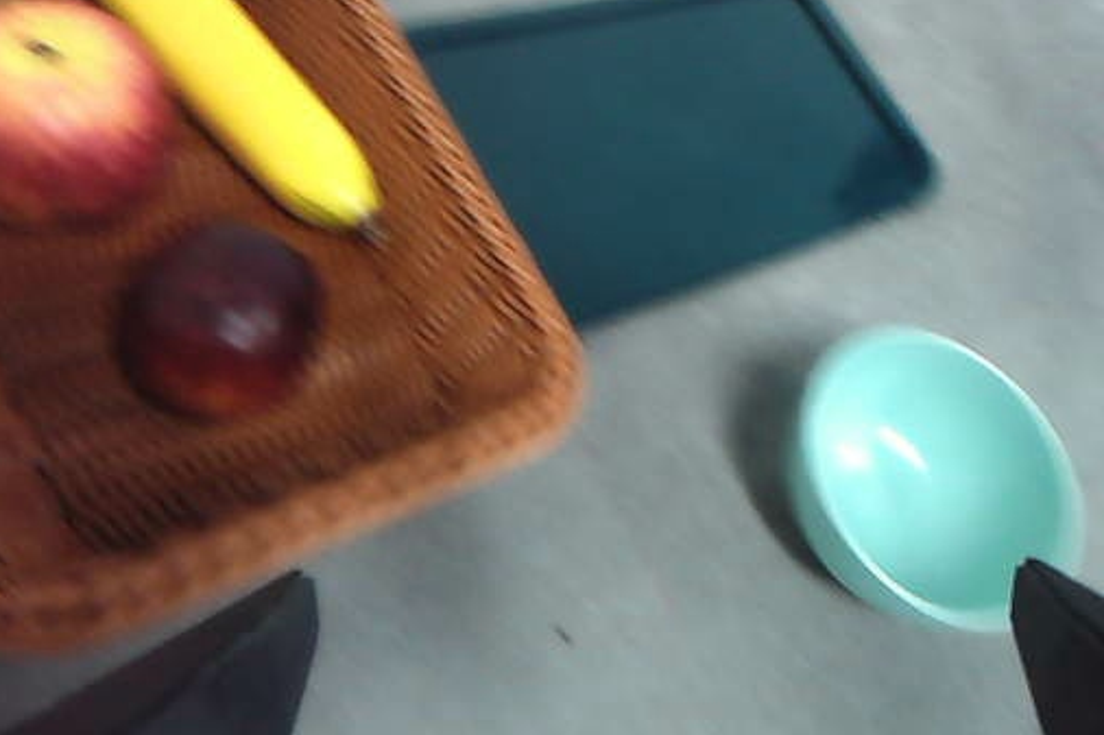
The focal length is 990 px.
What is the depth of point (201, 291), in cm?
29.8
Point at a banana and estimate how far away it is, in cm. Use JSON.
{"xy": [184, 14], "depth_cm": 35.4}
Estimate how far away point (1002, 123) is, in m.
0.597
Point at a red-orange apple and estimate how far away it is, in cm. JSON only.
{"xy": [49, 101], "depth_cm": 30.0}
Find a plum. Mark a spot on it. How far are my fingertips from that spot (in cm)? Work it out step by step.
Where the fingertips would meet: at (676, 592), depth ~ 12.3 cm
Plum: at (223, 321), depth ~ 29.8 cm
Forward = object depth - fingertip depth = 29.8 - 12.3 = 17.5 cm
Right of the fingertips ~ -13.4 cm
Down from the fingertips ~ -4.0 cm
Distance = sqrt(forward**2 + right**2 + down**2) = sqrt(17.5**2 + (-13.4)**2 + (-4.0)**2) = 22.4 cm
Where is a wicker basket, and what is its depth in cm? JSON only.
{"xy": [468, 297], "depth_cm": 36.3}
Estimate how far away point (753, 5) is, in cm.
55.5
